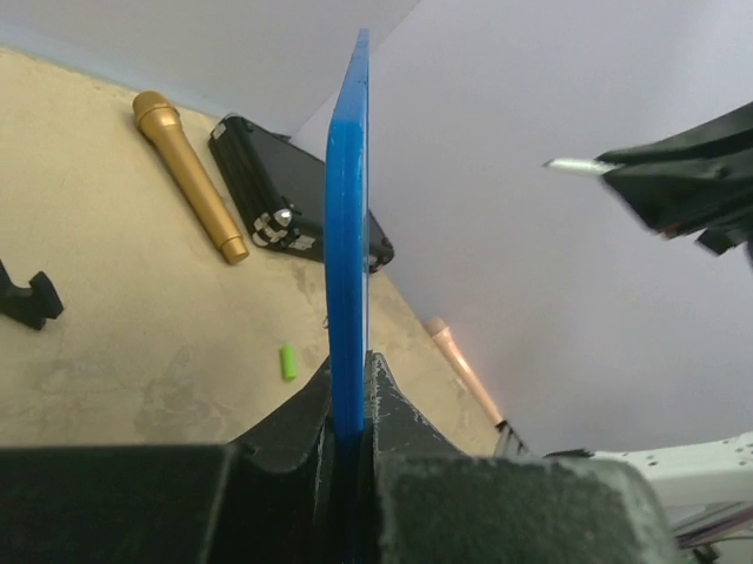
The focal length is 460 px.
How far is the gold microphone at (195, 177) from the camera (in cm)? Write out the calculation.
Actual size ≈ 23.3 cm
Endpoints: (140, 93), (246, 255)
Size in pixels = √((246 - 140)² + (255 - 93)²) = 194 px
Depth = focal length × actual size / size in pixels = 460 × 23.3 / 194 = 55.2 cm
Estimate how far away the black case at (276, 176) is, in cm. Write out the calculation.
Actual size ≈ 21.2 cm
Endpoints: (251, 123), (314, 258)
Size in pixels = √((314 - 251)² + (258 - 123)²) = 149 px
Depth = focal length × actual size / size in pixels = 460 × 21.2 / 149 = 65.4 cm
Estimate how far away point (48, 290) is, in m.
0.299
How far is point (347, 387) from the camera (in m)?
0.082
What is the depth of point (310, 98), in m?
0.910
